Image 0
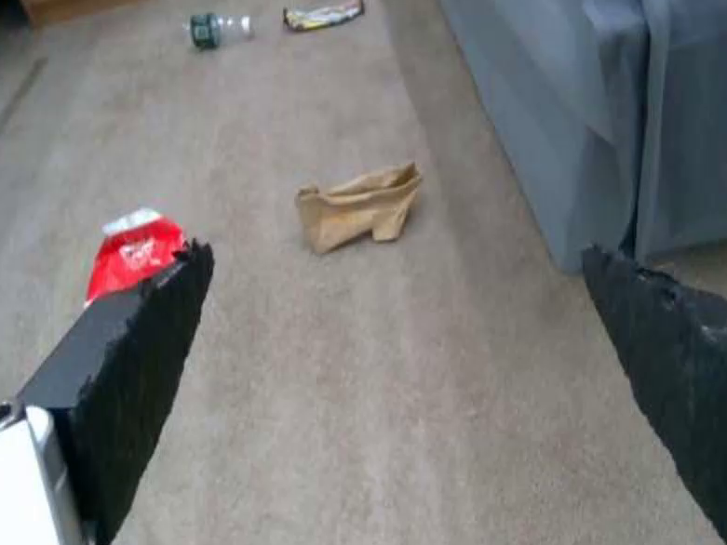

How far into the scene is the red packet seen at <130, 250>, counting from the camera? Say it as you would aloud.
sixty-nine centimetres

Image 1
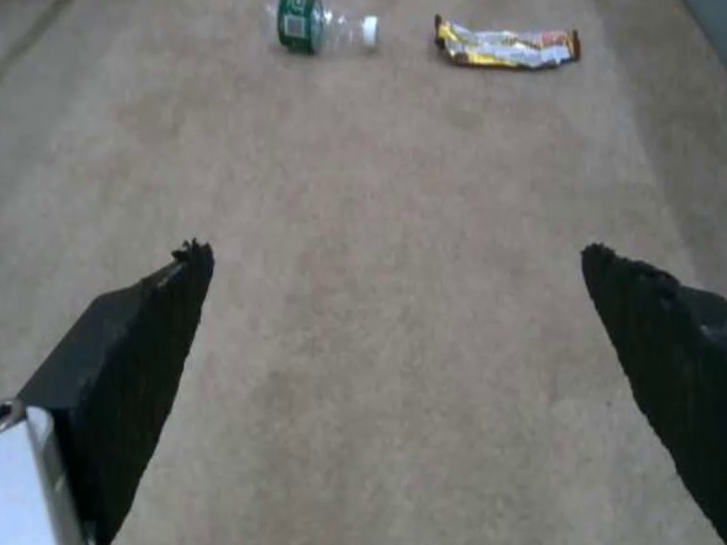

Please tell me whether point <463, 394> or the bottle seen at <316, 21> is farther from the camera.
the bottle seen at <316, 21>

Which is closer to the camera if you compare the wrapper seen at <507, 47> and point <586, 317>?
point <586, 317>

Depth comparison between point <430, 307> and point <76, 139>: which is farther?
point <76, 139>

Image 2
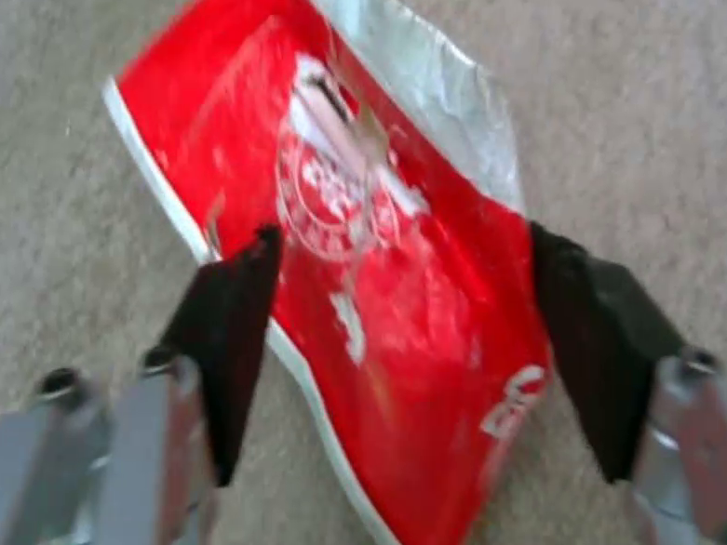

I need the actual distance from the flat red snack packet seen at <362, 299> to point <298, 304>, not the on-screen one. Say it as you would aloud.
two centimetres

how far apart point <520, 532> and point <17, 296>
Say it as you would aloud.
eighteen centimetres

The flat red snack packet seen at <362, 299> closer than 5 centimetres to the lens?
no

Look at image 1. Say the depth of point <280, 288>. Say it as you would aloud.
forty-five centimetres

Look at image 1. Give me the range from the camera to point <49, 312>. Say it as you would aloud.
forty-six centimetres

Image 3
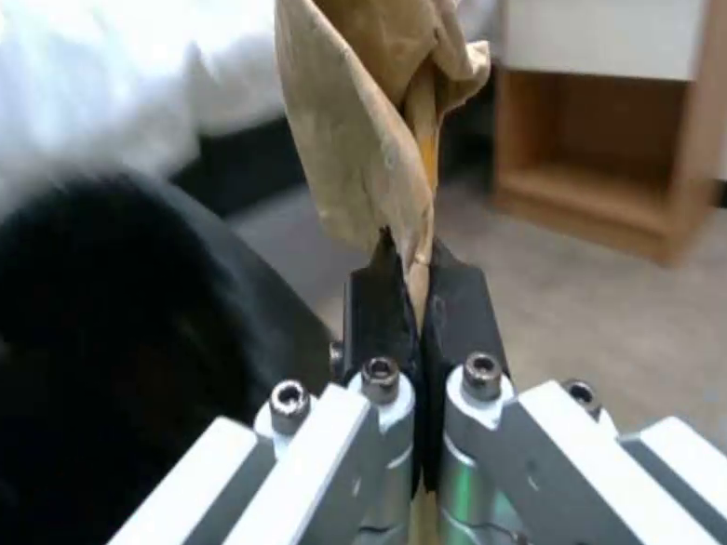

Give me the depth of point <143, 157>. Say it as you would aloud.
fifty-seven centimetres

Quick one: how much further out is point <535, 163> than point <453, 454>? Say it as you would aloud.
one hundred seven centimetres

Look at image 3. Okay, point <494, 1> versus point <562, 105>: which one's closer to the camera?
point <494, 1>

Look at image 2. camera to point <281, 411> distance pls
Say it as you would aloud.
fifteen centimetres

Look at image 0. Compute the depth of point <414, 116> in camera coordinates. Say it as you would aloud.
eighty-four centimetres

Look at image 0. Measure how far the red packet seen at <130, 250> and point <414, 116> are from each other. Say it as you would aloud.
fifty-one centimetres

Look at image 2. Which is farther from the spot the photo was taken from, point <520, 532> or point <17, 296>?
point <17, 296>

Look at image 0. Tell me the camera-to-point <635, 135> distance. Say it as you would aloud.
forty centimetres

